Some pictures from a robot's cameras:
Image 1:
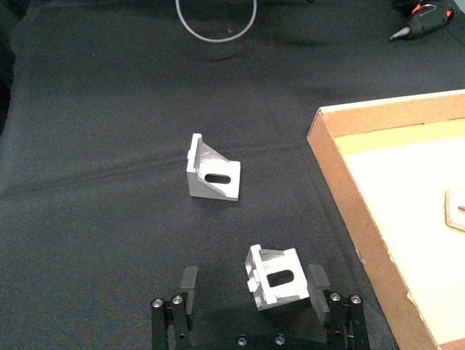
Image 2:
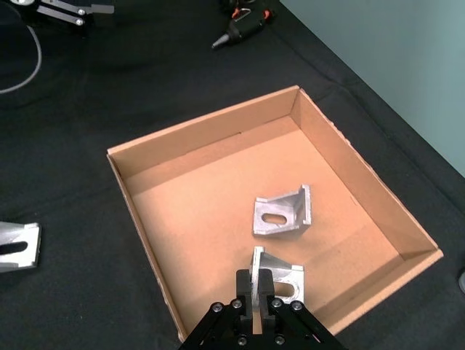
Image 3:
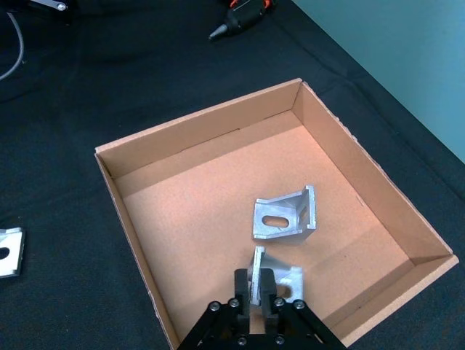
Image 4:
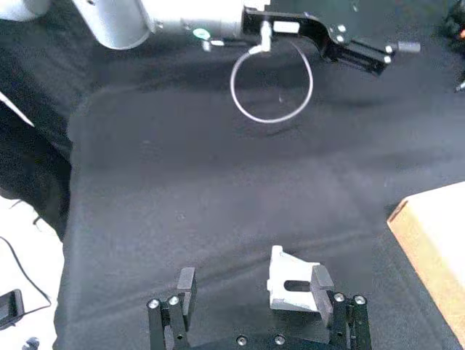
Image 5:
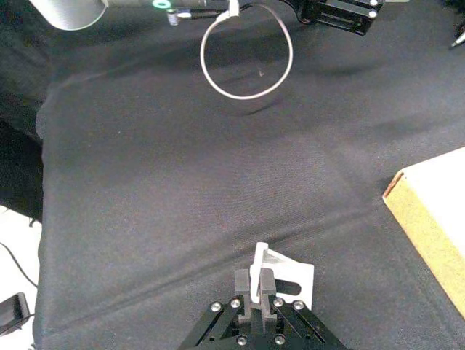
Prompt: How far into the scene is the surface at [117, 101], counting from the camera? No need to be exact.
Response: 32 cm

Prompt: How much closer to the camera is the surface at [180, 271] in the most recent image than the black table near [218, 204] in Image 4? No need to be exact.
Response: 5 cm

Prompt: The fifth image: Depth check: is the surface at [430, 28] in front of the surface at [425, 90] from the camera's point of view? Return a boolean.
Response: false

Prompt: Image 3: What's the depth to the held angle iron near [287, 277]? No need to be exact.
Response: 17 cm

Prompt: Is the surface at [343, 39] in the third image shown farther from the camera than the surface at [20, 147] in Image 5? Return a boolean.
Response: false

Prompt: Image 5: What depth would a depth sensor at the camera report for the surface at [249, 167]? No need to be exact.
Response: 26 cm

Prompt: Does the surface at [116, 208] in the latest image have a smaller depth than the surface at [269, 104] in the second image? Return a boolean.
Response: true

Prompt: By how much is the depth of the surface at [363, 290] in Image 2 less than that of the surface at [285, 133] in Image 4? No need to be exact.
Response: 8 cm

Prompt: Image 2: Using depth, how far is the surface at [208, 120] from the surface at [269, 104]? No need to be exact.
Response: 7 cm

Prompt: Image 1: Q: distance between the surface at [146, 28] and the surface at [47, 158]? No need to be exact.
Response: 20 cm

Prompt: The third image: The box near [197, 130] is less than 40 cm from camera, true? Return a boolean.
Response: true

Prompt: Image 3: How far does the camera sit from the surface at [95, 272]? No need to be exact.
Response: 21 cm

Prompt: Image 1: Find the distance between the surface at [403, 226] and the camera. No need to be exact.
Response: 24 cm

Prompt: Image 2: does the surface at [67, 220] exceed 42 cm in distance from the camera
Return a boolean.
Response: false

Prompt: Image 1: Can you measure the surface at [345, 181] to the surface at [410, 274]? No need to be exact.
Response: 9 cm

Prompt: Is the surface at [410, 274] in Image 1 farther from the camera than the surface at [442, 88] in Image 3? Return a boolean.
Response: false

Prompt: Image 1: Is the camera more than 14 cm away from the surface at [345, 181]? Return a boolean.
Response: true

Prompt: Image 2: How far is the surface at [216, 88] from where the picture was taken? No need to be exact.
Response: 35 cm

